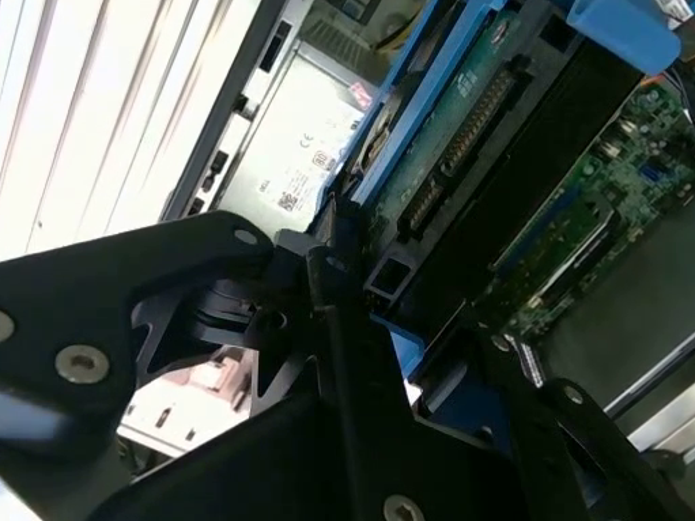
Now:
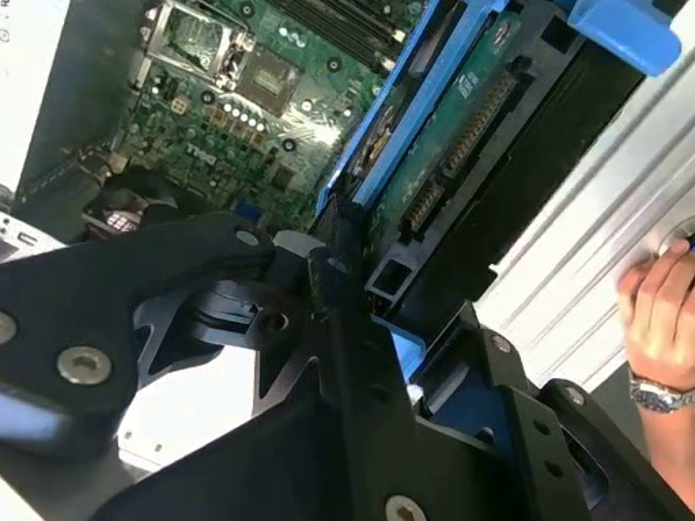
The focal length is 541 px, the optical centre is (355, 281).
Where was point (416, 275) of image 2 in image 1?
moved
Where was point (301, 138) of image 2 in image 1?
hidden
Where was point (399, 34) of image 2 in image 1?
[629, 126]
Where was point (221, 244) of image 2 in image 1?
on the gripper
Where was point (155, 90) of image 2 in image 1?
hidden
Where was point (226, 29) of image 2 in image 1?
hidden
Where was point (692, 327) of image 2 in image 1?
out of view
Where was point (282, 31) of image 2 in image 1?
hidden
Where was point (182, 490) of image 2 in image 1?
on the gripper
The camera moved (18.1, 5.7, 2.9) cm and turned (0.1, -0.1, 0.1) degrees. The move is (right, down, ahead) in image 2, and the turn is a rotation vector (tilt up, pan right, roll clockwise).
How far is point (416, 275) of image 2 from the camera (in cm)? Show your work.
Match in image 1: it moved, so can't triangulate
Depth by eye ≈ 12.8 cm
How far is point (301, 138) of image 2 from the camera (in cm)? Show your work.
Match in image 1: hidden, so can't triangulate
Depth by eye ≈ 44.8 cm
